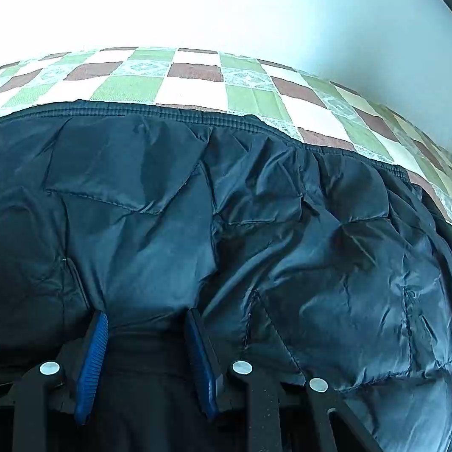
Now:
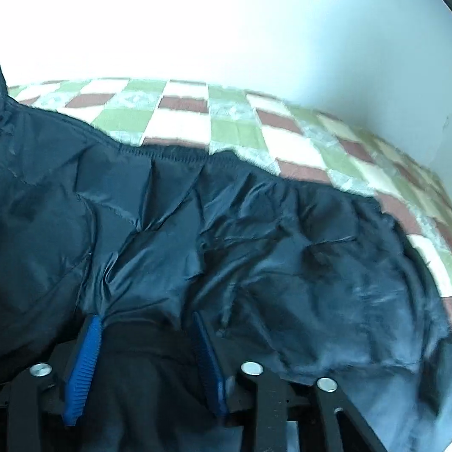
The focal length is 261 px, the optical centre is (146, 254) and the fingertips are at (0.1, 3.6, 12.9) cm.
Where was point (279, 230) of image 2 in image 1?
[304, 209]
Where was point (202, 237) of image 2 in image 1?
[214, 221]
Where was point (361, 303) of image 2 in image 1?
[401, 298]
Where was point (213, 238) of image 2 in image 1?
[226, 222]
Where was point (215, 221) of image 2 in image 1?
[228, 199]
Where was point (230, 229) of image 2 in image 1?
[247, 210]
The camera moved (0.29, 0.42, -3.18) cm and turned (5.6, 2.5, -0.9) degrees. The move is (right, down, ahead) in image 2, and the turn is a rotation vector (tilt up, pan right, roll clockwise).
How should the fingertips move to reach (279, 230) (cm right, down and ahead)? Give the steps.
In image 1: (304, 209)
Lens distortion: too large to triangulate
Depth ~ 15.0 cm
Right of the camera ~ 8.5 cm
Down from the camera ~ -1.5 cm
Offset = (right, down, depth) - fingertips = (8.5, -1.5, 15.0) - (0.1, 3.6, 12.9) = (8.4, -5.1, 2.1) cm
Between the fingers? no
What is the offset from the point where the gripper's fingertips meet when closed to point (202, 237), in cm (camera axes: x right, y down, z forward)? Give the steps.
In image 1: (214, 221)
Lens distortion: too large to triangulate
Depth ~ 15.0 cm
Right of the camera = (x - centre x) * depth / focal length = (202 - 146) * 15.0 / 261 = 3.2 cm
Down from the camera = (y - centre y) * depth / focal length = (237 - 254) * 15.0 / 261 = -1.0 cm
Offset = (right, down, depth) - fingertips = (3.2, -1.0, 15.0) - (0.1, 3.6, 12.9) = (3.1, -4.6, 2.1) cm
Between the fingers? no
